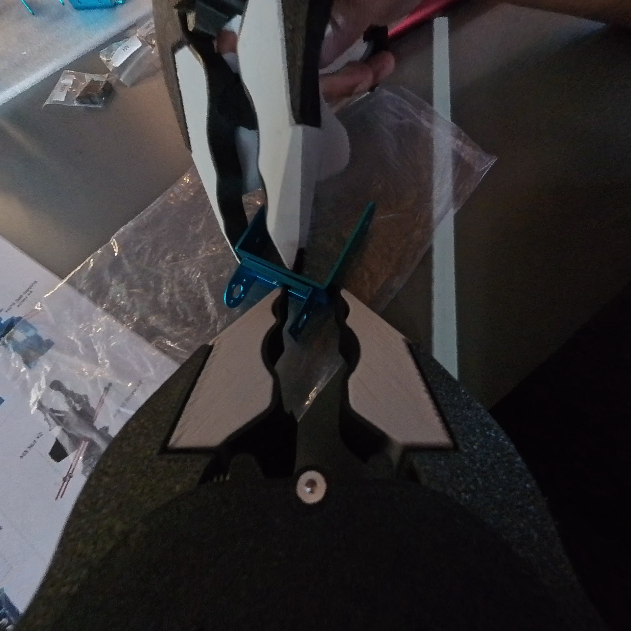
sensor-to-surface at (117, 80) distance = 23.8 cm
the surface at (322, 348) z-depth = 14.9 cm
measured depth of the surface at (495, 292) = 15.0 cm
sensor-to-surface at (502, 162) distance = 17.6 cm
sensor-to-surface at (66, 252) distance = 18.4 cm
